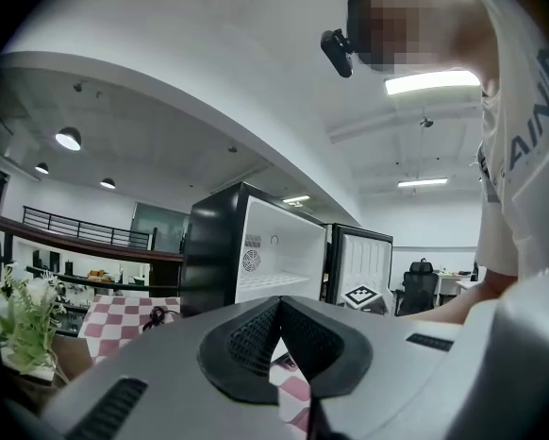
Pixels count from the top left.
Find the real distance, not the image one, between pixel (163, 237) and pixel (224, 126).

~4.46 meters.

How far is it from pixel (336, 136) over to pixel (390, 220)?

~2.99 meters.

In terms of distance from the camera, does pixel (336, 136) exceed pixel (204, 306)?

Yes.

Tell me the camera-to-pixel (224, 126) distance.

~1.19 meters.

